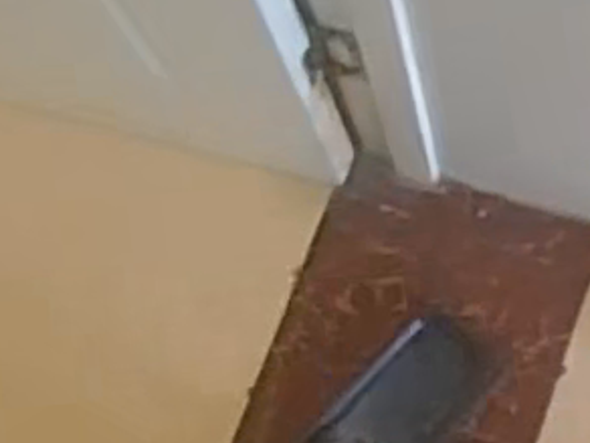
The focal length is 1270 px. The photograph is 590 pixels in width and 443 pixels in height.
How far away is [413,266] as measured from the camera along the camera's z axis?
4.491ft

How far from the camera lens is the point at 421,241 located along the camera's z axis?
54.12 inches

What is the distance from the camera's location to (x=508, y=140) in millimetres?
1368

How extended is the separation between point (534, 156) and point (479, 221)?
9.2 centimetres

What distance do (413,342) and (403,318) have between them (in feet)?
0.09

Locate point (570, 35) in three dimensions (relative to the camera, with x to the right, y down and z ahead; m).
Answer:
(0.288, -0.194, 1.304)

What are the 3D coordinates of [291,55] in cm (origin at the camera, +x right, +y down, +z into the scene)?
(-0.2, -14.0, 107.2)

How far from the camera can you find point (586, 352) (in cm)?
131.2

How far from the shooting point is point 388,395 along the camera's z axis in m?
1.34

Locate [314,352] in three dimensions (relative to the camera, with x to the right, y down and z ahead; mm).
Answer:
(22, 140, 1364)

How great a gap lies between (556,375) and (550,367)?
1.1 cm

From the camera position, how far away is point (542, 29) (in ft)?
4.32

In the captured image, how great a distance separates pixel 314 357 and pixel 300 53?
0.40 m

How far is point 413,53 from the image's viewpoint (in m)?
1.06

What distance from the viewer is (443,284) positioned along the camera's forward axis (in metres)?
1.36

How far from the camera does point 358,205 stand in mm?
1420

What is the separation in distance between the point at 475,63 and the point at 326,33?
11.69 inches
